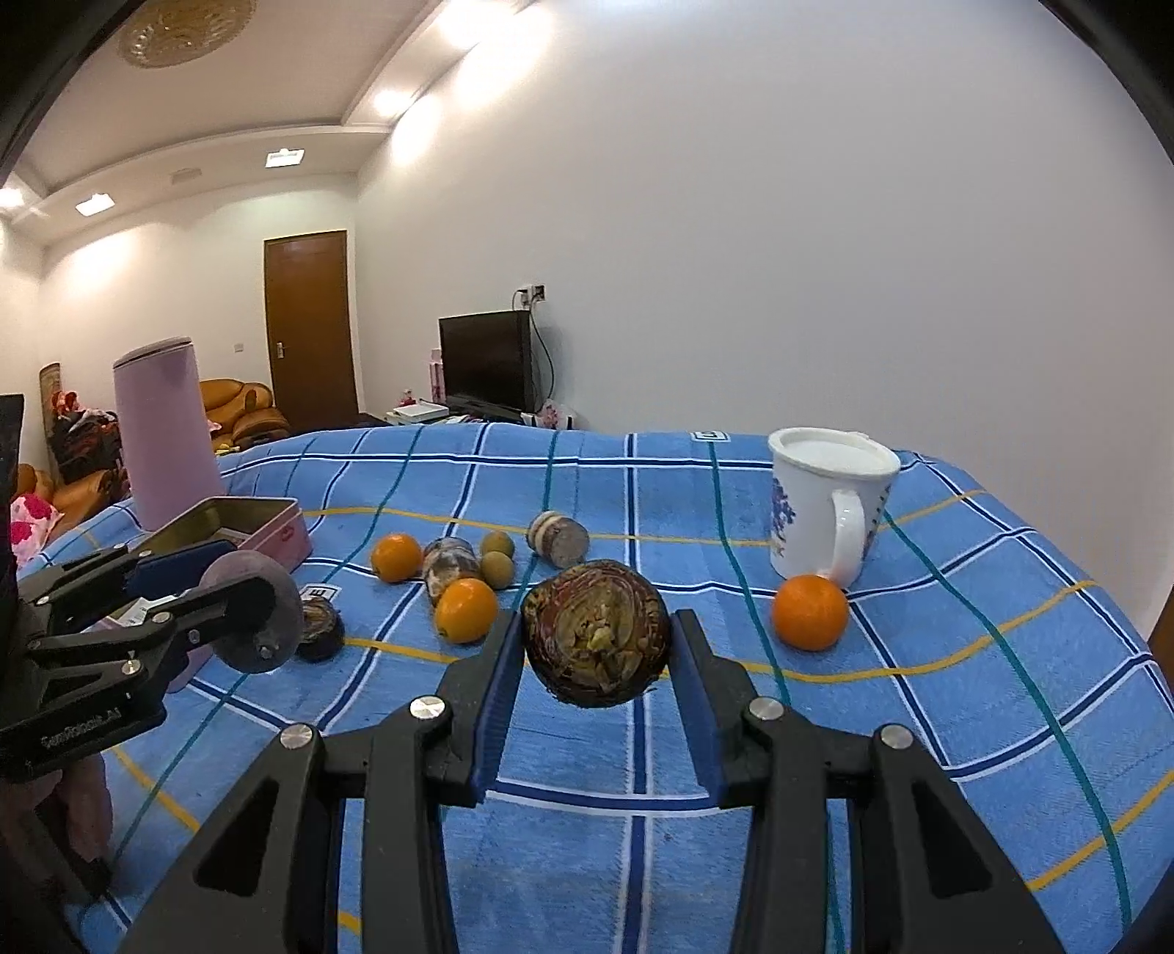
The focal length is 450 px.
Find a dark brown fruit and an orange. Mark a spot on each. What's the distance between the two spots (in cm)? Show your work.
Dark brown fruit: pixel (596, 624), depth ≈ 10.7 cm
Orange: pixel (808, 610), depth ≈ 22.6 cm
Difference in the image plane ≈ 12.3 cm
Depth difference = 22.6 − 10.7 = 11.9 cm
Straight-line distance = √(difference in the image plane² + depth difference²) = √(12.3² + 11.9²) = 17.1 cm
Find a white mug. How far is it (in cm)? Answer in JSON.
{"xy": [833, 478], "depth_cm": 25.0}
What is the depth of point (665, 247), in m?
1.29
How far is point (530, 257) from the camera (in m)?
1.75
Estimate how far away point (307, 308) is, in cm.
338.4
